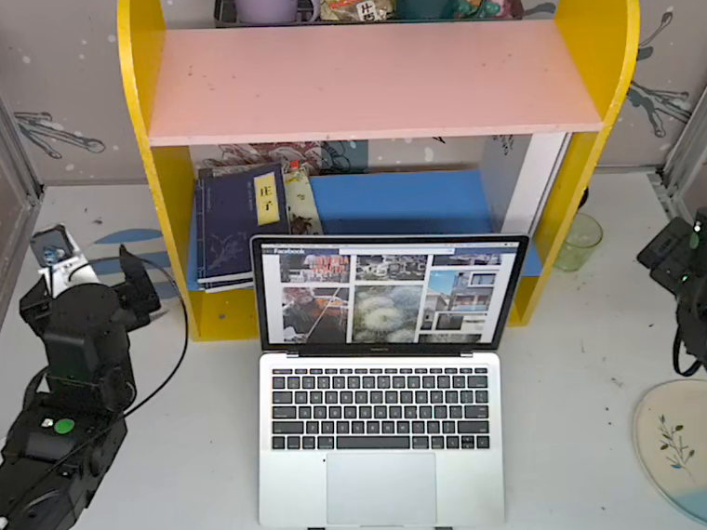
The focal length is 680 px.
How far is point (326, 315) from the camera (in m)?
0.809
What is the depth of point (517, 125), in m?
0.725
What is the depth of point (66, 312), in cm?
56.9
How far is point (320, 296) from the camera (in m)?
0.785
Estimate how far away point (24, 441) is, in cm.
55.2
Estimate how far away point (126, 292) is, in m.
0.689
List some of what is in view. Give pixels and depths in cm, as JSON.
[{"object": "black tray", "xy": [224, 3], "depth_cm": 86.9}]
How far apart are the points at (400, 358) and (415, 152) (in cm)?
50.9
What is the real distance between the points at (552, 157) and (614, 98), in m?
0.144
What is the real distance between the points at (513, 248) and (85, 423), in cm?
46.4
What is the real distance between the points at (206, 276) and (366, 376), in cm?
24.8
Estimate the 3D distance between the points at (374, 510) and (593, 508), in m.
0.280
